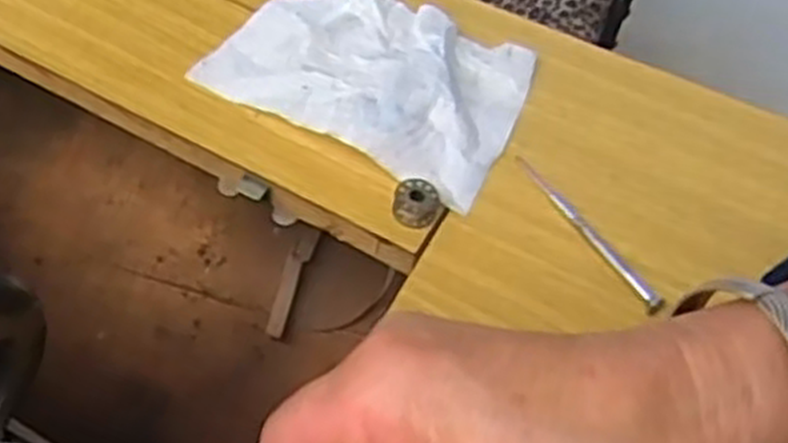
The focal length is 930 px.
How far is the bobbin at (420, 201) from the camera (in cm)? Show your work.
Edges: (391, 207), (443, 207)
True size across the line of sight ≈ 2.4 cm
Size in the image = 443 − 391 = 52 px
Distance = focal length × true size ÷ size in the image = 930 × 2.4 ÷ 52 = 42.9 cm
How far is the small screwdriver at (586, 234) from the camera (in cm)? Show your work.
Edges: (518, 159), (661, 311)
True size across the line of sight ≈ 9.6 cm
Size in the image = √((661 − 518)² + (311 − 159)²) = 209 px
Distance = focal length × true size ÷ size in the image = 930 × 9.6 ÷ 209 = 42.7 cm
